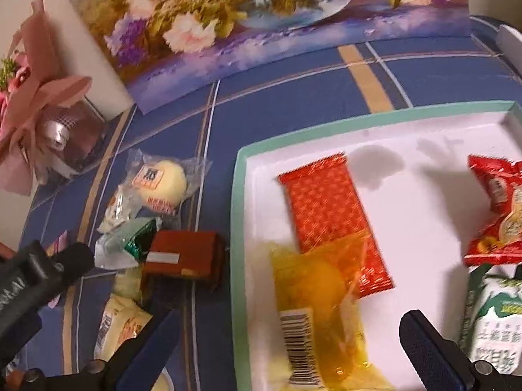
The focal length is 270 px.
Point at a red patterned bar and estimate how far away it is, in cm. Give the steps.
Location: (330, 213)
Endpoints: (298, 245), (367, 219)
Apparent size = √((367 − 298)² + (245 − 219)²) = 74 px
Actual size ≈ 5.4 cm
Depth = focal length × actual size / apparent size = 270 × 5.4 / 74 = 19.7 cm
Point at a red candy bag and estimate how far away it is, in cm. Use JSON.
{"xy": [507, 213], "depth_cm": 12.2}
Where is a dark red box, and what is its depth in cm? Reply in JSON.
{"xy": [185, 258], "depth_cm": 20.1}
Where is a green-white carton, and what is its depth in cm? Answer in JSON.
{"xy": [494, 316], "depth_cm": 11.7}
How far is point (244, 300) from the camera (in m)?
0.18
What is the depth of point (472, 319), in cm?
12.7
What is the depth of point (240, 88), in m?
0.33
